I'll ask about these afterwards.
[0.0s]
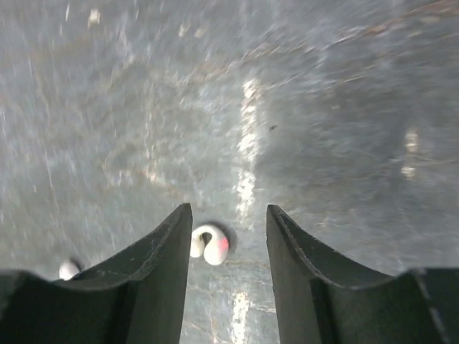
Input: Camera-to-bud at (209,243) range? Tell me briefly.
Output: Approximately 20.1 centimetres.
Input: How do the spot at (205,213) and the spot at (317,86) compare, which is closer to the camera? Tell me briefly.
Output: Going with the spot at (317,86).
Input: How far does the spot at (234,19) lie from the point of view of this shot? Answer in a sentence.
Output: I'd say 16.4 centimetres.
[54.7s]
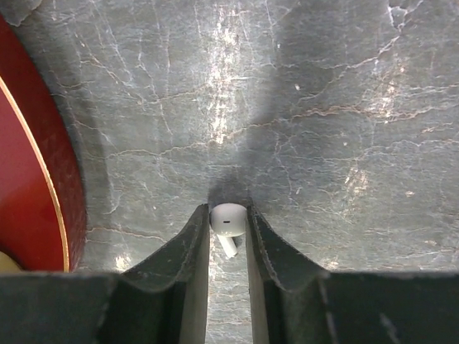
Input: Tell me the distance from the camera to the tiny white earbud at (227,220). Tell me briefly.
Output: About 14.7 centimetres from the camera.
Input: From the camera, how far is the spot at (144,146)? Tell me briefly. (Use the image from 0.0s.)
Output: 21.1 centimetres.
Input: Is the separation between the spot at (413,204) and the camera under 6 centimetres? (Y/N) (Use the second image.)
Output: N
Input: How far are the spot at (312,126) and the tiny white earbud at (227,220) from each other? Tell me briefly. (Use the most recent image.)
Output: Straight line: 5.6 centimetres.
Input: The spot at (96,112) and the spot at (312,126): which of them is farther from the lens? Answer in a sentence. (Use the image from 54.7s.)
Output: The spot at (96,112) is the farther one.
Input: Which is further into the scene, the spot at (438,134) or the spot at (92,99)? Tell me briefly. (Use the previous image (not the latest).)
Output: Looks like the spot at (92,99).
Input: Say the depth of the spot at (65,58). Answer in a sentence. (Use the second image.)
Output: I'd say 13.9 centimetres.
